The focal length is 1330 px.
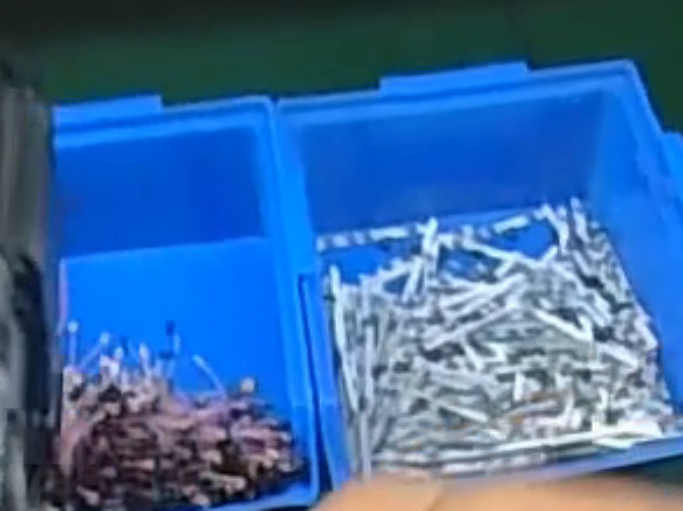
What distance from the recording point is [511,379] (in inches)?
16.70

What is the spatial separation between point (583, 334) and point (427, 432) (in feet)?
0.208

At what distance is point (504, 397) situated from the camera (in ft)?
1.374

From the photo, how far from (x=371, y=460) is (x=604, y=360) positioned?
0.083 m

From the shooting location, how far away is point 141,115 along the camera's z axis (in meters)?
0.431

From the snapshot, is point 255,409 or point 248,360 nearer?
point 255,409

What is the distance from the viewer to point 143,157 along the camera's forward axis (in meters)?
0.430

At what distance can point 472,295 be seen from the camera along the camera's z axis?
455 millimetres

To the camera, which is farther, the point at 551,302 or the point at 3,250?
the point at 551,302

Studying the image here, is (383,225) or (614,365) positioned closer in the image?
(614,365)

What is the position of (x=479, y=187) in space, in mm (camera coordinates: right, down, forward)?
(49, -24, 477)

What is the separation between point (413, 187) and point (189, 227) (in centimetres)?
8.4

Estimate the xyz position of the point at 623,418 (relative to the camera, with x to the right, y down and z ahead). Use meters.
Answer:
(0.087, 0.050, 0.404)

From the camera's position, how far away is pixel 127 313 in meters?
0.444

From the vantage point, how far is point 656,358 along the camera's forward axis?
422 millimetres

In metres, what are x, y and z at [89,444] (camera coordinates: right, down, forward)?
(-0.069, 0.052, 0.366)

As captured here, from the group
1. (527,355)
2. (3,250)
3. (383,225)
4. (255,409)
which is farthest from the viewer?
(383,225)

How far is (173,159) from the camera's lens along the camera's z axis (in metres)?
0.431

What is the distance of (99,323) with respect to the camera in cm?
44.4

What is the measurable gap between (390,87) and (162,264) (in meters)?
0.095

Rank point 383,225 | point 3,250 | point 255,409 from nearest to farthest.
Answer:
1. point 3,250
2. point 255,409
3. point 383,225

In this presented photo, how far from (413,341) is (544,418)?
0.181ft

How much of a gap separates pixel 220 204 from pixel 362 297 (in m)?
0.058
